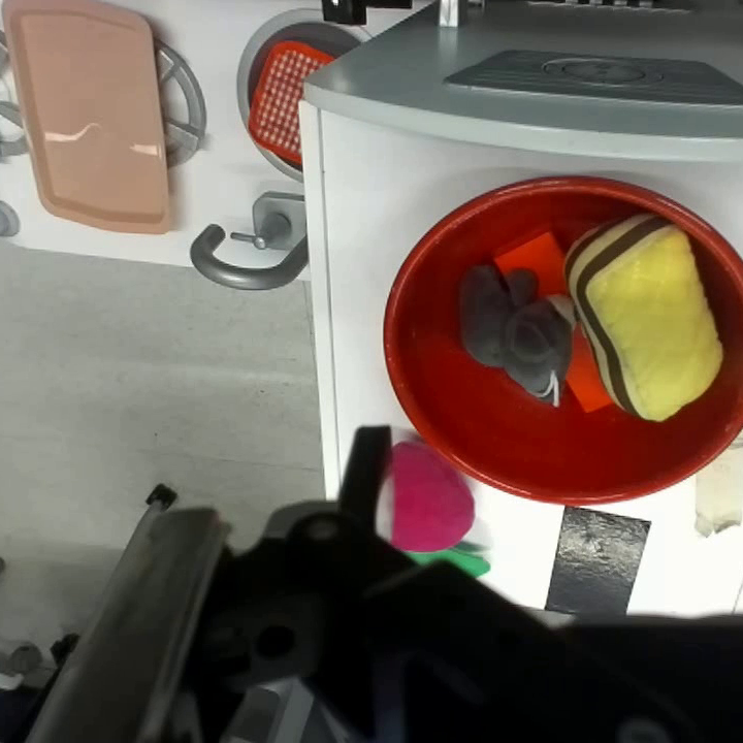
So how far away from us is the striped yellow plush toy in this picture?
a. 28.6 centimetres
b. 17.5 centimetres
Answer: a
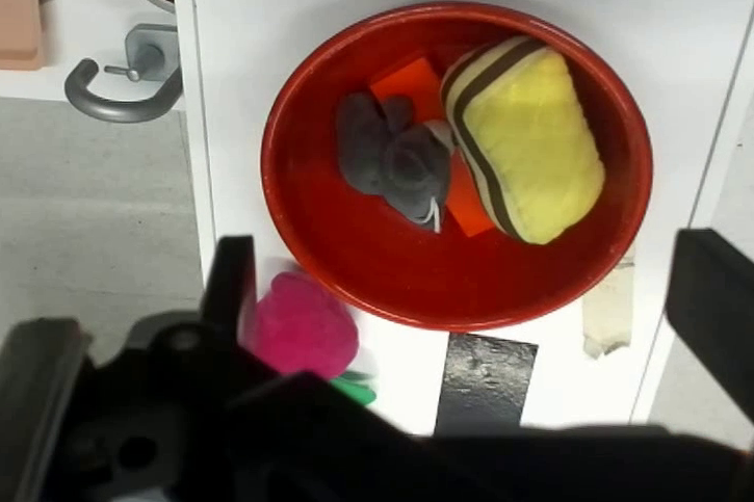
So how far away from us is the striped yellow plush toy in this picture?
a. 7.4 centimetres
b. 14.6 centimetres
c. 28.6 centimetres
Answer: c
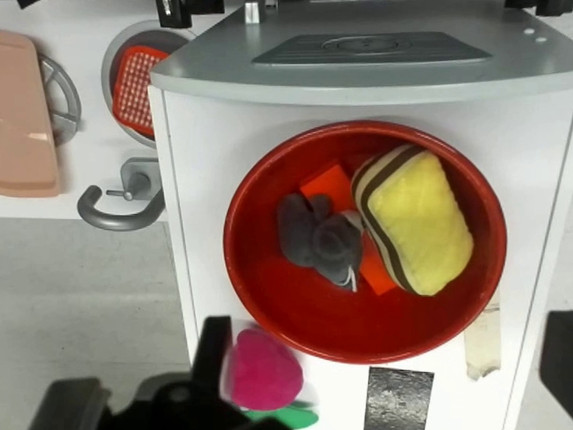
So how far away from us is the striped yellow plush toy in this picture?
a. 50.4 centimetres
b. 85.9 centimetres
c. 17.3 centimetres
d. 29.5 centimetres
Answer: d
